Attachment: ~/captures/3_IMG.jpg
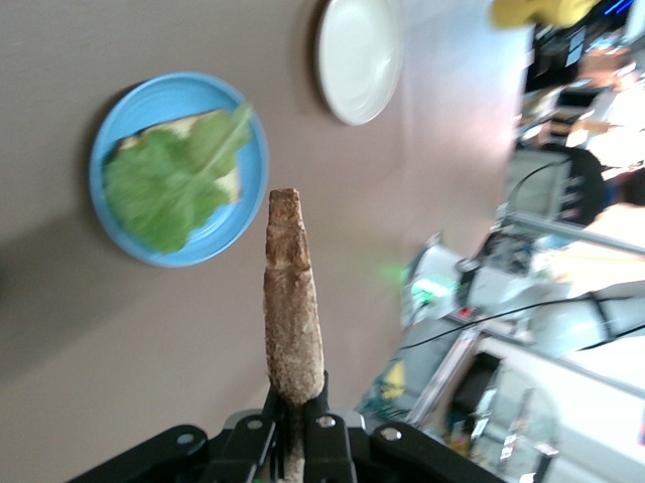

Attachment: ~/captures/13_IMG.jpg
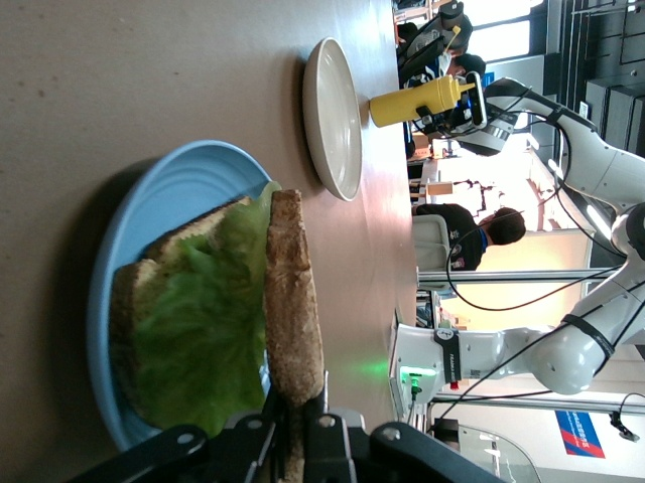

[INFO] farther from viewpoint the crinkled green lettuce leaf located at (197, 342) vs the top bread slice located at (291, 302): The crinkled green lettuce leaf.
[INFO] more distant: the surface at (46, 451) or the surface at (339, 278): The surface at (339, 278).
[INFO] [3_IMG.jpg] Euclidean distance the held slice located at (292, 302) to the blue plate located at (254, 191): 15.2 inches.
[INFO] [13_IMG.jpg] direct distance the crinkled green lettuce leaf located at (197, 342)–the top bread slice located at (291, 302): 3.4 inches.
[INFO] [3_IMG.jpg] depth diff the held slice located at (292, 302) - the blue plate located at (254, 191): -14.5 inches.
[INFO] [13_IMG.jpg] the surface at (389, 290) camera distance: 37.6 inches.
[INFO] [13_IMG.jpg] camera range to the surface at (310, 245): 17.5 inches.
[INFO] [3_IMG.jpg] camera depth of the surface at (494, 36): 40.4 inches.
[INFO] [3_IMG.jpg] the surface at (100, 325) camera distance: 16.0 inches.
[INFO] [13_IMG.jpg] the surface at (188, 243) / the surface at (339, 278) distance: 14.1 inches.
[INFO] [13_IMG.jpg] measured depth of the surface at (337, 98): 21.7 inches.
